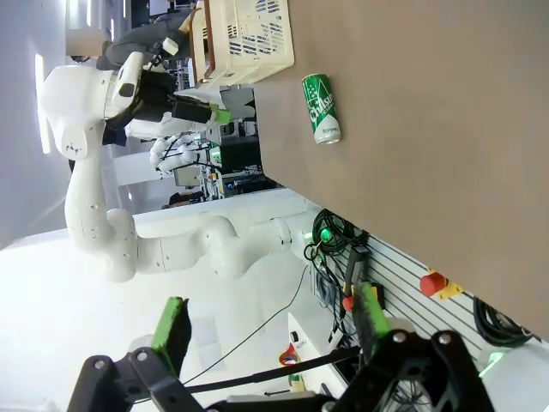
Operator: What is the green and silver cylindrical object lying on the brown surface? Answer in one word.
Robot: Can
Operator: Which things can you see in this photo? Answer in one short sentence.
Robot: I can see a white robot arm, a green drink can on a brown table, a cream plastic basket, a red button, black cables and green-tipped gripper fingers.
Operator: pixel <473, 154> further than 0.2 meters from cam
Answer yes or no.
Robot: yes
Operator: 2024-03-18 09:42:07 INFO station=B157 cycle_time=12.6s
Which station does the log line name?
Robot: Station B157
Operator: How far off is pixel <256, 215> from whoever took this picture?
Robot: 2.00 meters
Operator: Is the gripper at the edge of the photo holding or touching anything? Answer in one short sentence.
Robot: No, the gripper's fingers are open and not holding anything.
